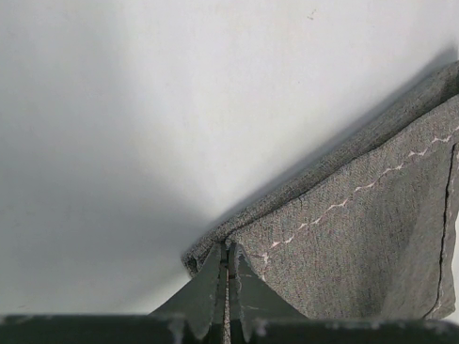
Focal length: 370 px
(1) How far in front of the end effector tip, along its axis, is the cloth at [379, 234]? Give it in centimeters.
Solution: 5.0
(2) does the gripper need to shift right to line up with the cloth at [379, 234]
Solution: yes
